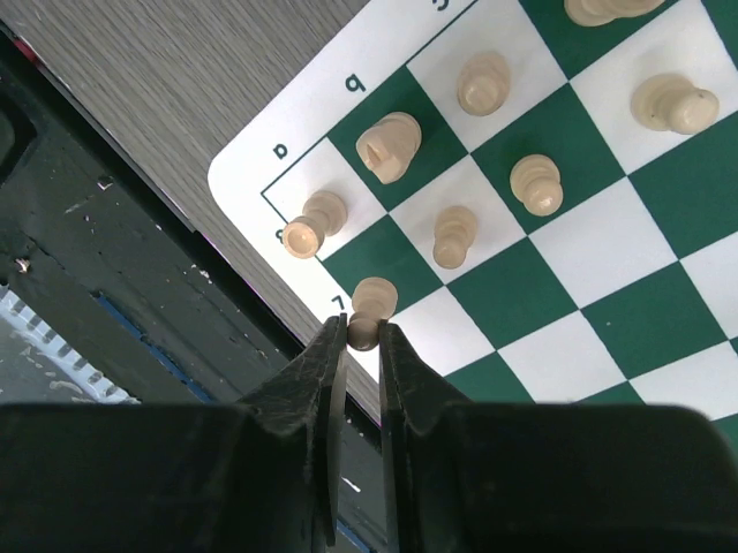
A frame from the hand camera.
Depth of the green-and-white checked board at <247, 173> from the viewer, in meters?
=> 0.179
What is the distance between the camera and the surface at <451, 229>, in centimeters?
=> 15.4
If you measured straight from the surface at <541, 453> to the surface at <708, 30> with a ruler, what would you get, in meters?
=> 0.151
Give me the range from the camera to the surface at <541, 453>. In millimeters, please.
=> 32
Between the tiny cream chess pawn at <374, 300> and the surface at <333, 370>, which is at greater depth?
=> tiny cream chess pawn at <374, 300>
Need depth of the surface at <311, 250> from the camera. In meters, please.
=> 0.153
